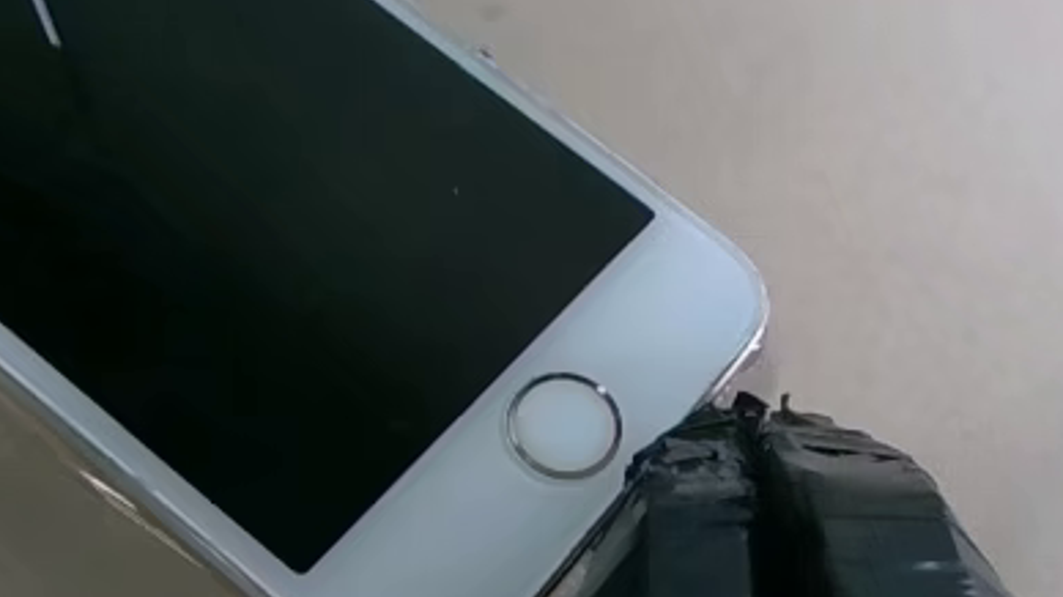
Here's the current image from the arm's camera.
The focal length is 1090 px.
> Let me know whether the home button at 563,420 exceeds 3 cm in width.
No.
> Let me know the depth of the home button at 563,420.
10.4 cm.
